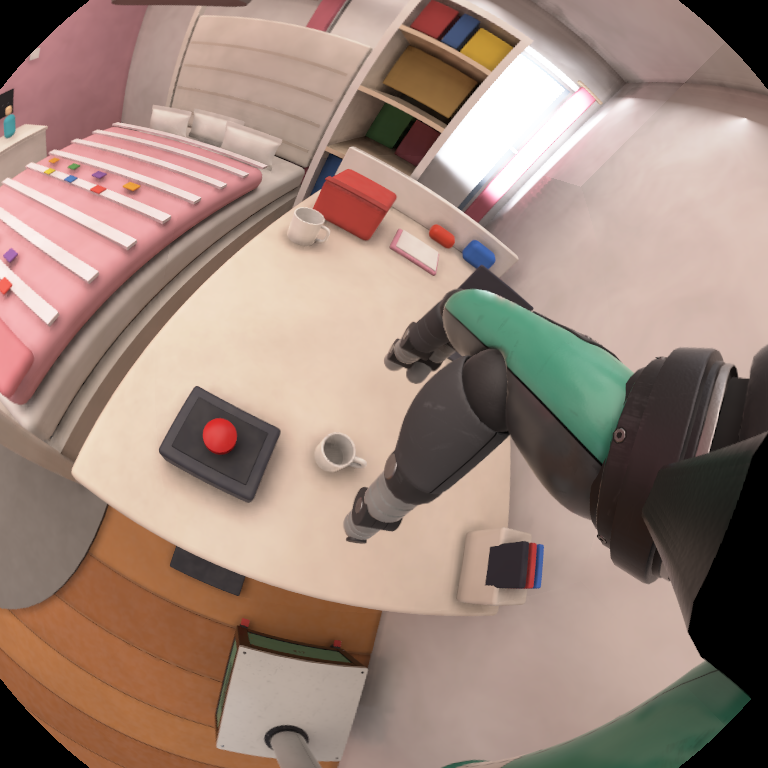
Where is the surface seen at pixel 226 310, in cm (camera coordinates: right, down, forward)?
(-36.7, -17.1, 59.7)

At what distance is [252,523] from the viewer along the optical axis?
17.14 inches

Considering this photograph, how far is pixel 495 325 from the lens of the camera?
0.101 m

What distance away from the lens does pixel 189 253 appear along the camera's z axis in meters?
1.024

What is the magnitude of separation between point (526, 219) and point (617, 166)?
0.785m

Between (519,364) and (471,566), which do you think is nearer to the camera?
(519,364)

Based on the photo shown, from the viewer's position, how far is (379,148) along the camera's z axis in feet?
4.835

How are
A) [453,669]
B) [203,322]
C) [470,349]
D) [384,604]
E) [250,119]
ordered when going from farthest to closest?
[250,119], [453,669], [203,322], [384,604], [470,349]

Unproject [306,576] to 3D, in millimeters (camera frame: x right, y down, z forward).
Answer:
(-139, 346, 433)

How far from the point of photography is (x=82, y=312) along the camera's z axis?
540mm

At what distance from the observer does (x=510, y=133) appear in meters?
1.499

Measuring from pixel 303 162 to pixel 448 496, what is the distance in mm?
2316

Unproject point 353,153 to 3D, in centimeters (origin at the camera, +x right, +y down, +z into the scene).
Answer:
(-14.5, -109.7, 108.1)

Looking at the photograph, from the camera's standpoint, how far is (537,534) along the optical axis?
0.691 meters

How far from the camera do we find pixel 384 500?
0.135 m

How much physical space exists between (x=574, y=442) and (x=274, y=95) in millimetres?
2521

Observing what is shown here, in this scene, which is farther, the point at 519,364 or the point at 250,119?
the point at 250,119

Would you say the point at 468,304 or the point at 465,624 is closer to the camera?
the point at 468,304

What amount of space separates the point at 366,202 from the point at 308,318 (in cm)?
50.4

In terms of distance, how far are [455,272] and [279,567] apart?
1281 millimetres

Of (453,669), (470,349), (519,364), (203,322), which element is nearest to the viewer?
(519,364)

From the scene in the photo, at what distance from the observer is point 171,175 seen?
883mm

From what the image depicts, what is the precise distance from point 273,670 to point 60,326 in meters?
1.246
